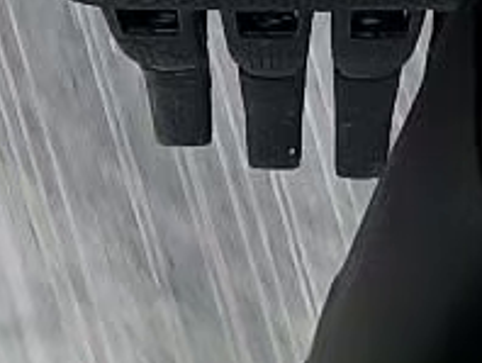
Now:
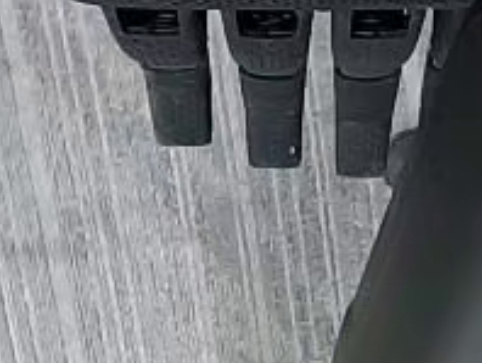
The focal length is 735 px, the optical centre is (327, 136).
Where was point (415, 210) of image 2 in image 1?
on the gripper
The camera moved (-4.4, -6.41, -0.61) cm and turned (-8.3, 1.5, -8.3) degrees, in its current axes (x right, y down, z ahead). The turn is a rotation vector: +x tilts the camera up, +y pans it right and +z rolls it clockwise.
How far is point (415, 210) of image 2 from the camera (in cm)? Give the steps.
In image 1: it moves with the camera, so can't triangulate
Estimated depth ≈ 8.0 cm
